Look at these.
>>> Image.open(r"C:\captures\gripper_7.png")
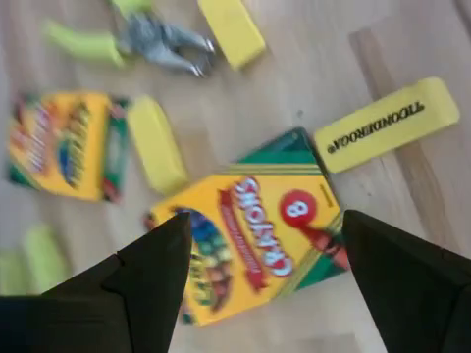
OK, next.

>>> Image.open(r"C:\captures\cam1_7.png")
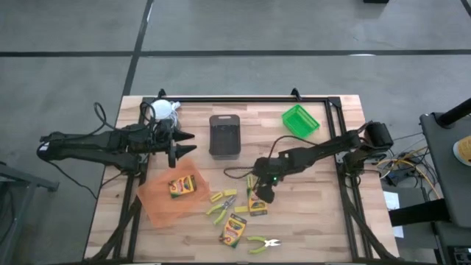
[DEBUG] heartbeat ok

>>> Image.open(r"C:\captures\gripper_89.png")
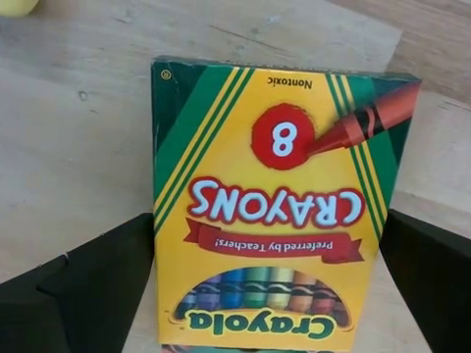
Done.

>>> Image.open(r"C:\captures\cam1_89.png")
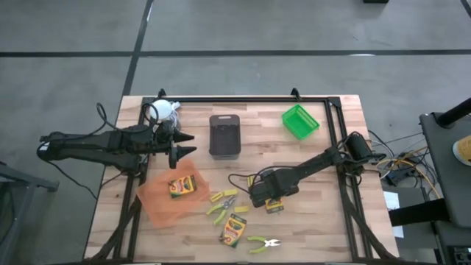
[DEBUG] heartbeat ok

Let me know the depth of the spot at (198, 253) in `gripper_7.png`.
17.1 centimeters or so.
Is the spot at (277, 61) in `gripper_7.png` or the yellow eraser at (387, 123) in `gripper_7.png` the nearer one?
Pretty sure it's the yellow eraser at (387, 123) in `gripper_7.png`.
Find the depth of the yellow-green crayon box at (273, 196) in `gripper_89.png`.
It's about 8.9 centimeters away.
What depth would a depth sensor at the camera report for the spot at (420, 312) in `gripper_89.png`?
The depth is 8.5 centimeters.
